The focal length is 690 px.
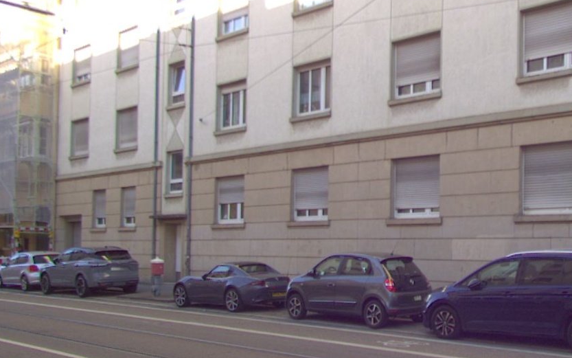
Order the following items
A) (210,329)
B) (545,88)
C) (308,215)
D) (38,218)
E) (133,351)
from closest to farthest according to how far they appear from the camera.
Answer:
1. (133,351)
2. (210,329)
3. (545,88)
4. (308,215)
5. (38,218)

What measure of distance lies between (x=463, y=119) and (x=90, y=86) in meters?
20.6

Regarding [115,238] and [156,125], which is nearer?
[156,125]

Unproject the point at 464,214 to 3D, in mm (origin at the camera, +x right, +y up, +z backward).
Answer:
(4498, -862, -16851)

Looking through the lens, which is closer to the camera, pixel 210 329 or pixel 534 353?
pixel 534 353

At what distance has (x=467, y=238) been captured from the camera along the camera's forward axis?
54.8 feet

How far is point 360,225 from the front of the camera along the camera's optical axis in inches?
772

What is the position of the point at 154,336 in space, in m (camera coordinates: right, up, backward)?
(-2.25, -2.69, -12.40)

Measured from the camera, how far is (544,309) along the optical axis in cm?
1067

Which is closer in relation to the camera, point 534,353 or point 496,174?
point 534,353

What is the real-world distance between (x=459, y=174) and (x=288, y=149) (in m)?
6.73

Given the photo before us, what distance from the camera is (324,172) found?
2118cm

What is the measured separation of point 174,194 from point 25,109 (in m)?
12.4

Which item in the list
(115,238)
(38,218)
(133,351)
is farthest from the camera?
(38,218)

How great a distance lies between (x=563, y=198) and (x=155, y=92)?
17.9m

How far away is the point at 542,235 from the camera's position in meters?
15.1

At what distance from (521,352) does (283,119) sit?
13.6m

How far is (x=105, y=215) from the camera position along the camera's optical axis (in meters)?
31.1

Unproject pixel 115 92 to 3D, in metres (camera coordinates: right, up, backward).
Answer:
(-7.07, 3.50, -31.20)

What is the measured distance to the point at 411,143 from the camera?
18.4 m

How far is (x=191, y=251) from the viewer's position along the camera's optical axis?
85.0 ft

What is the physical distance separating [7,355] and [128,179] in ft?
65.5

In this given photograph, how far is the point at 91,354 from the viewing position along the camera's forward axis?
1013cm
